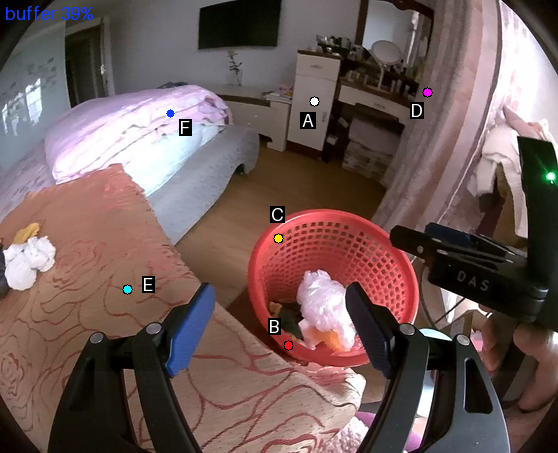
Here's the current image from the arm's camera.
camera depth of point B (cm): 17
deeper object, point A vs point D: point A
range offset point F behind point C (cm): 43
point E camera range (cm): 14
